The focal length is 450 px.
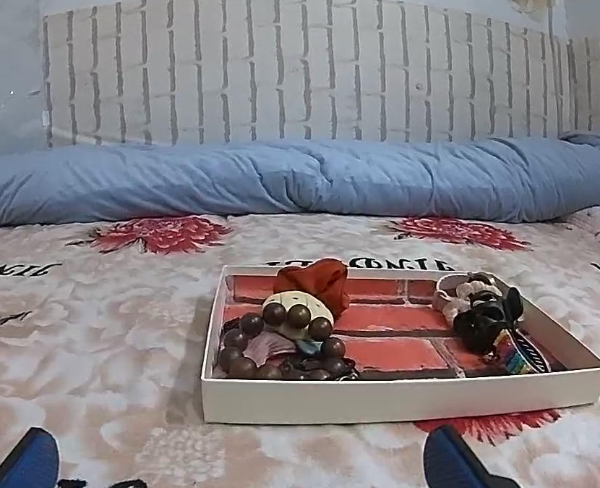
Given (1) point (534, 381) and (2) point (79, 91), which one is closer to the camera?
(1) point (534, 381)

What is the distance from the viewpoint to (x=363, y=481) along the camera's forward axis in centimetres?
23.2

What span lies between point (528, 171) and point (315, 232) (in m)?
0.603

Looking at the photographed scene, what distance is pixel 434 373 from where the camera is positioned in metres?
0.348

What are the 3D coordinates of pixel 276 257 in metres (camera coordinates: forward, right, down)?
(0.653, -0.034, 0.019)

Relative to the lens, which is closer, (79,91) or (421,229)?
(421,229)

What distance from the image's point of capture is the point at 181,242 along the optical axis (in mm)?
733

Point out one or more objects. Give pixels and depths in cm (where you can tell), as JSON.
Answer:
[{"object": "dark wooden bead bracelet", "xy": [259, 344]}, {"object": "flowered blanket", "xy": [66, 352], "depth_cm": 34.9}, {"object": "red scrunchie", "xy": [311, 279], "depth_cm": 41.1}]

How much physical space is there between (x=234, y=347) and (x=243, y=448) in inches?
3.49

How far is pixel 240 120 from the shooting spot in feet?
4.339

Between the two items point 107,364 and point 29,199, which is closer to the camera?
point 107,364

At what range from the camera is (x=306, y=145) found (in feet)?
3.516

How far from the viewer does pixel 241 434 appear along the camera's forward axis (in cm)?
26.8

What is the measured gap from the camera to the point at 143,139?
1.294 m

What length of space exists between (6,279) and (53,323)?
0.204 metres

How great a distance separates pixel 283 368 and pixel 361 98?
1.178 metres

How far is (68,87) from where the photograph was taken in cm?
121.5

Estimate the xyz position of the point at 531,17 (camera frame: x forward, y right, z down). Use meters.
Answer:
(1.336, 0.872, -0.855)
